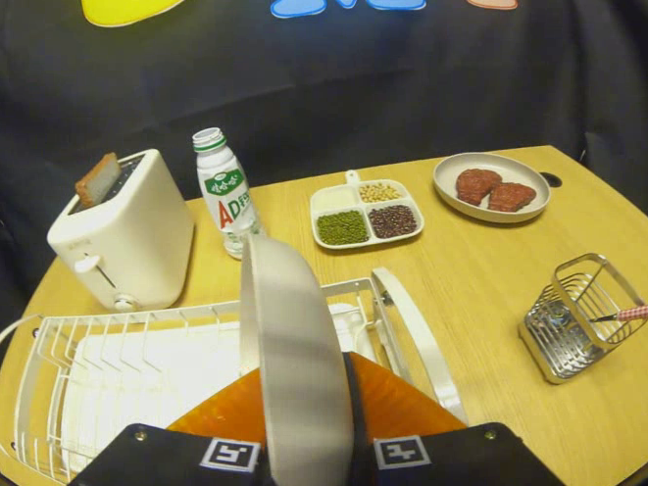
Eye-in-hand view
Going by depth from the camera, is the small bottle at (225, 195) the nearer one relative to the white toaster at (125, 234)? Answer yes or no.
No
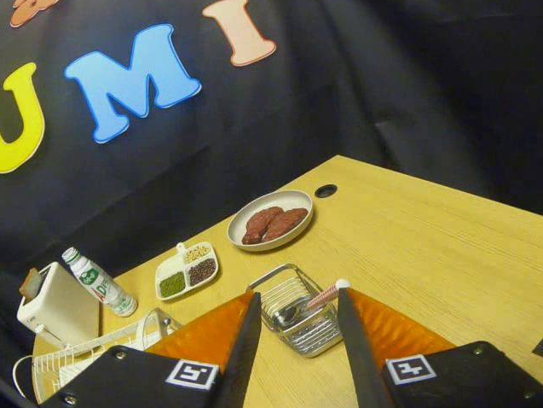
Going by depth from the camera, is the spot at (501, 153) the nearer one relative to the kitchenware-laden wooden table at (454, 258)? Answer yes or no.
No
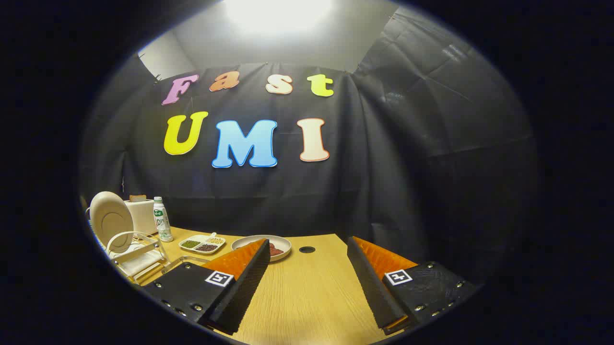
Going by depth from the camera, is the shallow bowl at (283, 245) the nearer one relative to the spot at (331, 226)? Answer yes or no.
Yes
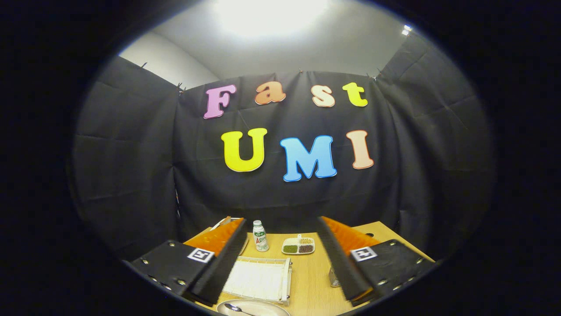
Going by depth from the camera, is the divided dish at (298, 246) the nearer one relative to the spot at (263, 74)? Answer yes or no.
Yes
